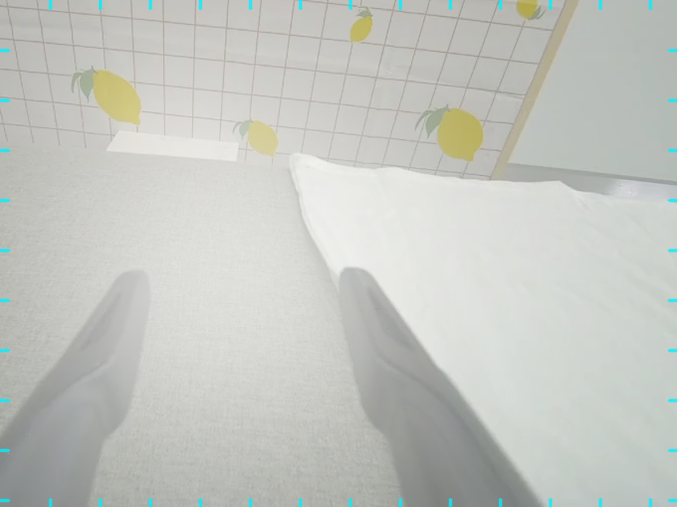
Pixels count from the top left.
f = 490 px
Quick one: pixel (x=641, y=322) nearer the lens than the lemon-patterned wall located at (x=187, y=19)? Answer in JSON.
{"answer": true}
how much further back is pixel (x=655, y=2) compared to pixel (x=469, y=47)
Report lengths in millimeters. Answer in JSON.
{"answer_mm": 172}
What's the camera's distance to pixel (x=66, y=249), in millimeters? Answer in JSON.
{"answer_mm": 238}
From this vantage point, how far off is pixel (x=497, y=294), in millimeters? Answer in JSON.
{"answer_mm": 279}
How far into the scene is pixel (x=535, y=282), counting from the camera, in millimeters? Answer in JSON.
{"answer_mm": 296}
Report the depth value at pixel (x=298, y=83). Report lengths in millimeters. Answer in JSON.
{"answer_mm": 818}
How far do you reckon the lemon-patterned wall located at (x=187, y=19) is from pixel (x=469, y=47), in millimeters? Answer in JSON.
{"answer_mm": 445}
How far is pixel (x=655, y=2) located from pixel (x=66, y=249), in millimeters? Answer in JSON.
{"answer_mm": 1131}
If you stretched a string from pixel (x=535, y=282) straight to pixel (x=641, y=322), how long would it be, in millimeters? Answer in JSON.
{"answer_mm": 53}
